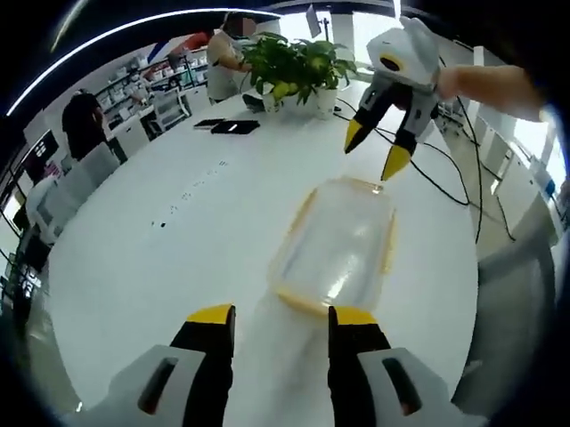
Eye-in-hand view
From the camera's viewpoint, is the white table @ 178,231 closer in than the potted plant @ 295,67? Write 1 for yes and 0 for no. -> 1
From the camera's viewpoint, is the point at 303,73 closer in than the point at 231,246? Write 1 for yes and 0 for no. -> 0
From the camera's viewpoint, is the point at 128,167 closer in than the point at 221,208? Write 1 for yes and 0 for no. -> 0
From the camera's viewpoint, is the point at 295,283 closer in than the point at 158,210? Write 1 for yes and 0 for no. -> 1
